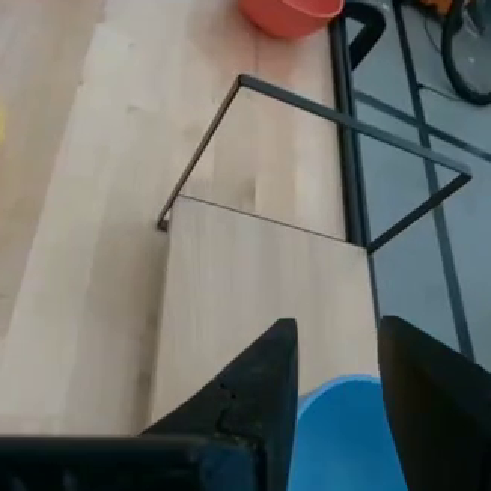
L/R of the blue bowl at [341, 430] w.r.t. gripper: right
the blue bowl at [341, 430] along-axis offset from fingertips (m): 0.132
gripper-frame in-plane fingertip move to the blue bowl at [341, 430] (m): right by 0.020 / down by 0.139
